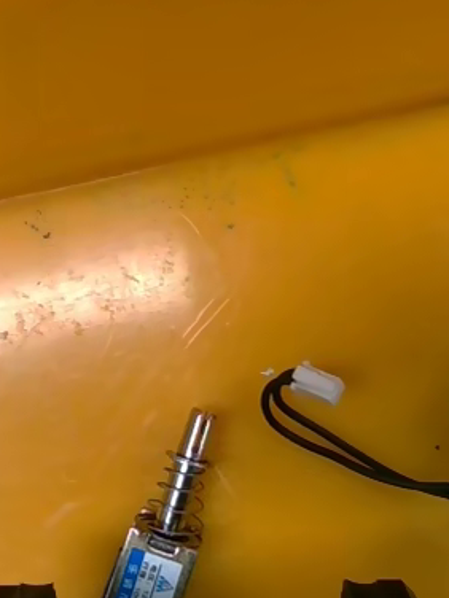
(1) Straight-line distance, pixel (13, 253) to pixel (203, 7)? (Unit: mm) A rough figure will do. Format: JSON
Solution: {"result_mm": 72}
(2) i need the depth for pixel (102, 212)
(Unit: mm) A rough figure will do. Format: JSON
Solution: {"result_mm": 130}
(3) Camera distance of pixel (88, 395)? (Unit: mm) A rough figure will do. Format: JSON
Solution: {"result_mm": 128}
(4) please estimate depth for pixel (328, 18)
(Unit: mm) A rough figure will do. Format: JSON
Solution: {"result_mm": 88}
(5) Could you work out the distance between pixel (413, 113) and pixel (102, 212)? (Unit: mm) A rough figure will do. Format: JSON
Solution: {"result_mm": 67}
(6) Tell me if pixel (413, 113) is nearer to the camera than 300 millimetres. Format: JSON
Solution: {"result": true}
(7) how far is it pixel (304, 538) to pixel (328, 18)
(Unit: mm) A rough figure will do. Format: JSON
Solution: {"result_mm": 95}
